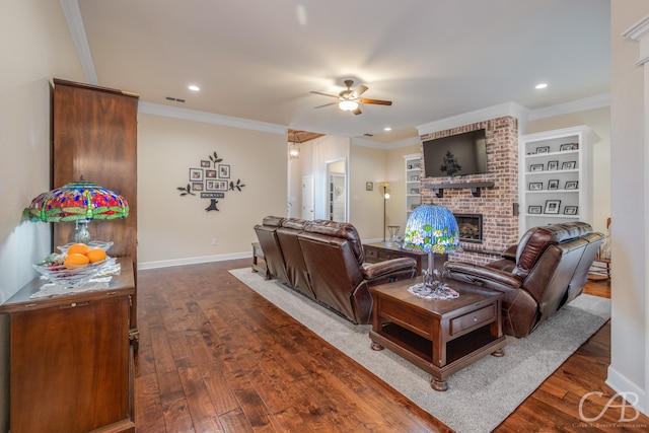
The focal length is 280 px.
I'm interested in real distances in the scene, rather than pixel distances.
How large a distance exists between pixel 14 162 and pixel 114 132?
0.84 meters

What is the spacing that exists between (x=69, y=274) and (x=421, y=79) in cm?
439

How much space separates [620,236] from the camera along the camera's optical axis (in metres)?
1.80

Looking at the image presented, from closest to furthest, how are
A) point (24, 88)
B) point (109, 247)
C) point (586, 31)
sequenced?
point (24, 88)
point (109, 247)
point (586, 31)

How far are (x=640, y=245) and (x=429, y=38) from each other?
260cm

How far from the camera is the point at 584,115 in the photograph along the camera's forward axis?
4902 millimetres

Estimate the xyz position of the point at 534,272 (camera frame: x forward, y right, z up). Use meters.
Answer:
(2.28, 1.68, -0.45)

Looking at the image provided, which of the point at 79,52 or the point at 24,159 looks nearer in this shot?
the point at 24,159

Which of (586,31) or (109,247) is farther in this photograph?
(586,31)

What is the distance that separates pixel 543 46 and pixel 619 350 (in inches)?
123

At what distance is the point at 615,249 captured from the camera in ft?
6.06

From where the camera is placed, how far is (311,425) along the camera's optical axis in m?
1.52

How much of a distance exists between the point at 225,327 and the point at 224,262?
10.2ft

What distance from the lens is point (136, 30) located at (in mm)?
2936

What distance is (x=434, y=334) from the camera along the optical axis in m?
1.79

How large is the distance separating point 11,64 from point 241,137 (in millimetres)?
4790

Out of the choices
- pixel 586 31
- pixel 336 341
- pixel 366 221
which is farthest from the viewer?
pixel 366 221

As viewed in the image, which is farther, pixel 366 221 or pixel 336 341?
pixel 366 221

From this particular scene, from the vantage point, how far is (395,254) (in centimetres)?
409

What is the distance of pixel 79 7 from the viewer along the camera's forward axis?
102 inches

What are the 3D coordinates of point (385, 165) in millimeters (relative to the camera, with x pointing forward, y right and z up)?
(8602, 1855, 1533)

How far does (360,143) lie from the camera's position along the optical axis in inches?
314

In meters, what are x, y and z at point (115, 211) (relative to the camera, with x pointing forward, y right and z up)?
(1.68, -1.24, 0.03)
